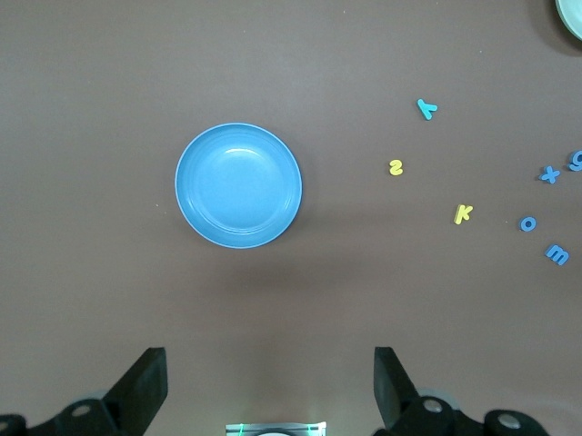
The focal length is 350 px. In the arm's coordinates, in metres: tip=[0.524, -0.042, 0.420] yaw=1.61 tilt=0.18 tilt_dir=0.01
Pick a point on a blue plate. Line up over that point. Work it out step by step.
Blue plate: pixel (237, 173)
Where the gripper would land: (287, 193)
Offset right in the image ≈ -0.079 m
Offset up in the image ≈ 0.034 m
Image right, in the arm's axes = (cos(yaw), sin(yaw)) = (cos(1.61), sin(1.61)) = (-0.039, 0.999)
Image up, in the arm's axes = (-sin(yaw), cos(yaw)) = (-0.999, -0.039)
Move = offset right × image right + offset up × image up = -0.079 × (-0.039, 0.999) + 0.034 × (-0.999, -0.039) = (-0.031, -0.080) m
Target = tip + move = (0.524, -0.042) + (-0.031, -0.080) = (0.493, -0.122) m
Distance to move = √((-0.031)² + (-0.080)²) = 0.086 m
Already lined up (within 0.02 m)? 0.086 ≥ 0.02, so no
